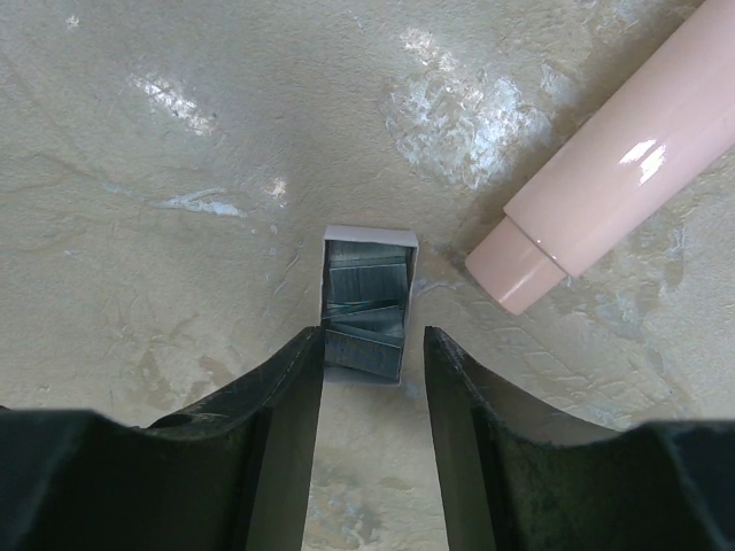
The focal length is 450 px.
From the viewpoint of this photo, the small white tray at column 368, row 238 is 5.8 inches away.
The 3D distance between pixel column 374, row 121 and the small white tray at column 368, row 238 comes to 1.4 inches.
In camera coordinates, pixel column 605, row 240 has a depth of 5.0 inches.
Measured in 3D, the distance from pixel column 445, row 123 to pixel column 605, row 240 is 2.3 inches.
